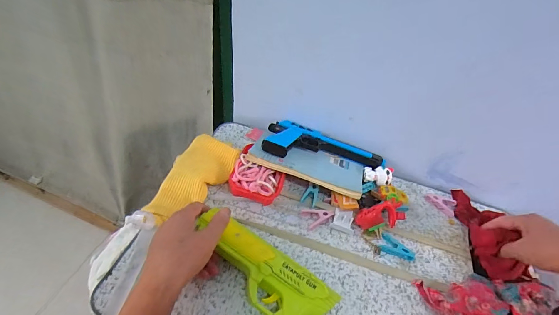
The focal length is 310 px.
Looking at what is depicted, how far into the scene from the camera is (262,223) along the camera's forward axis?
47.2cm

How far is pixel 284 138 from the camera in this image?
536 millimetres

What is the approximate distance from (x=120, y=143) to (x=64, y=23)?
0.260m

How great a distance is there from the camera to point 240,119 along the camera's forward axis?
636mm

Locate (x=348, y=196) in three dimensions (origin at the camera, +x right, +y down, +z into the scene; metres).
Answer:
(0.112, 0.063, 0.497)

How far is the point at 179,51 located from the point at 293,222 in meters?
0.378

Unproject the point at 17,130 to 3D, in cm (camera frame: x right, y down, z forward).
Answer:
(-78.1, -8.0, 91.8)

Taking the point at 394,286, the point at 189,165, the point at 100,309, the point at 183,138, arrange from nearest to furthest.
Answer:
1. the point at 100,309
2. the point at 394,286
3. the point at 189,165
4. the point at 183,138

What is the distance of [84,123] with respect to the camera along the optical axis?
0.770 meters

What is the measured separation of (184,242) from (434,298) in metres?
0.340

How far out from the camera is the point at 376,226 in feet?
1.617

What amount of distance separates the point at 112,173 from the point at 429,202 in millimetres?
773

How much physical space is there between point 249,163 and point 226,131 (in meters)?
0.122

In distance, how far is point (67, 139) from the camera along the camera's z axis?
2.804ft

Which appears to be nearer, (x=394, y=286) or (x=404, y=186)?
(x=394, y=286)

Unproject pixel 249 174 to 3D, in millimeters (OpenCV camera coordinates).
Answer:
(-48, 27, 493)

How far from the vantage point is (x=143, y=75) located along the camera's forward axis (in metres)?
0.611

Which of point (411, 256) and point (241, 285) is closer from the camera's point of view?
point (241, 285)

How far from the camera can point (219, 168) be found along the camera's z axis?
1.682 feet

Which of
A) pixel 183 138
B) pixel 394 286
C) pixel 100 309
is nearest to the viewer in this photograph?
pixel 100 309

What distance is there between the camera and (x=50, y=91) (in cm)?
75.8

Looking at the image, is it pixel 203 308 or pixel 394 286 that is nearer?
pixel 203 308

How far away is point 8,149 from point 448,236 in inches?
47.00
